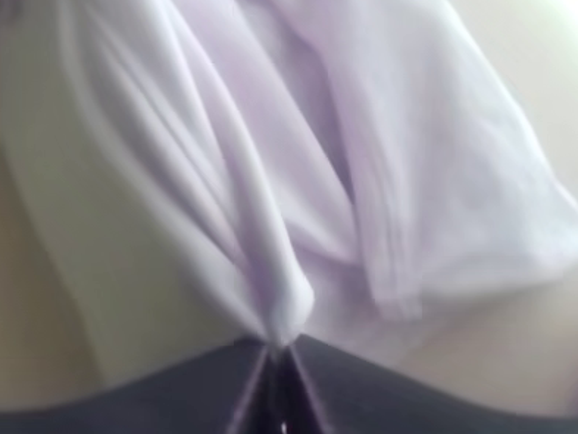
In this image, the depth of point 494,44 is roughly 11.6in.
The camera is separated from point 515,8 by 12.3in.
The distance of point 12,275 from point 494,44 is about 12.0in.
